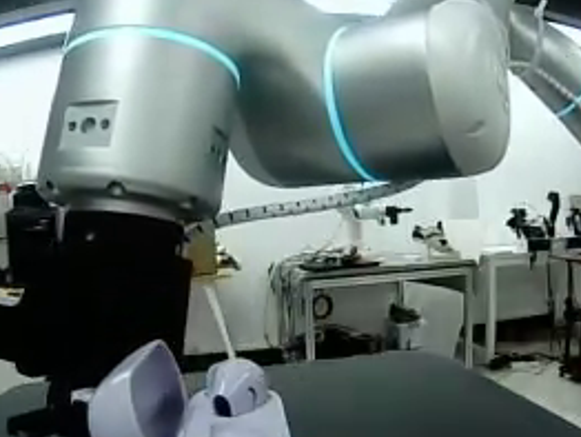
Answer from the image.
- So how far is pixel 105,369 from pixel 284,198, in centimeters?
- 296.4 cm
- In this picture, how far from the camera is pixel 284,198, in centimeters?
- 314.1 cm
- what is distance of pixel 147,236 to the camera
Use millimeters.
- 203 mm
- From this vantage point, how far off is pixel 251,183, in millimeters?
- 3131 mm
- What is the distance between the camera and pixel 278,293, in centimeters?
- 292.4 cm
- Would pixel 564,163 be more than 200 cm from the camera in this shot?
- yes
